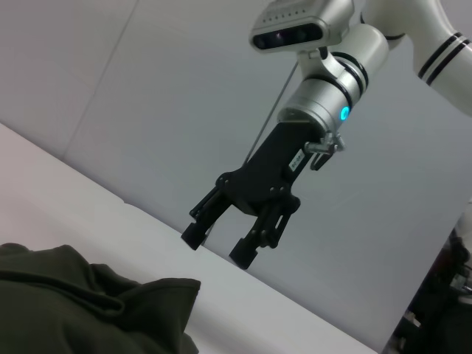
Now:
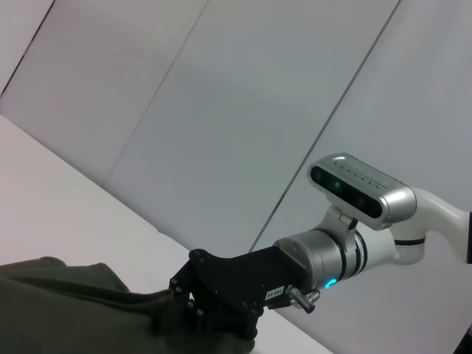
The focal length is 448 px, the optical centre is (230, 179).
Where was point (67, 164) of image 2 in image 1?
[23, 138]
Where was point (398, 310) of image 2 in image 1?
[361, 261]
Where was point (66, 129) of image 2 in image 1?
[18, 101]
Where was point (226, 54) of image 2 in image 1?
[181, 15]
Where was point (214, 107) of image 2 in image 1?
[172, 71]
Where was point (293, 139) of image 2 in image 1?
[255, 101]
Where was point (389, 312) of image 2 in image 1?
[352, 263]
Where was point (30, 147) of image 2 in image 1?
out of view
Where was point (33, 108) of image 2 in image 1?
out of view
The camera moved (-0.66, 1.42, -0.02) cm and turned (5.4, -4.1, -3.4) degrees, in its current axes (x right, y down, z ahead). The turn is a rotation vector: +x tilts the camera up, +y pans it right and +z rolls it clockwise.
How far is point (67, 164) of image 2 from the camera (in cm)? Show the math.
Same point in image 1: (23, 138)
Lens distortion: small
Without the rotation = (23, 138) rotated by (-5.4, 4.1, 3.4) degrees = (63, 170)
Shift in y = 170 - 164 = 6 px, too small to triangulate
Depth ≈ 110.3 cm
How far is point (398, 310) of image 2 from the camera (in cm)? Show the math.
Same point in image 1: (361, 261)
Lens distortion: small
Without the rotation = (361, 261) rotated by (-5.4, 4.1, 3.4) degrees = (393, 317)
Shift in y = 317 - 310 = 7 px, too small to triangulate
Depth ≈ 81.9 cm
